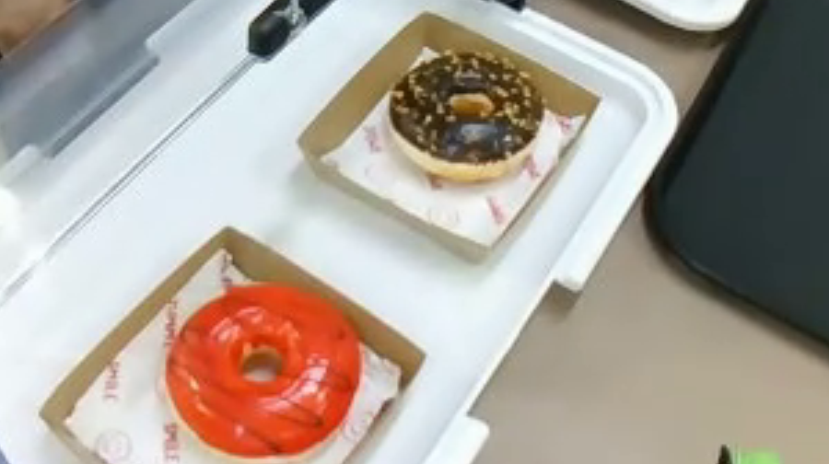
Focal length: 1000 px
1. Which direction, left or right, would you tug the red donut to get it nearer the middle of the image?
Right
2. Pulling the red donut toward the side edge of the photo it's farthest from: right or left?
Right
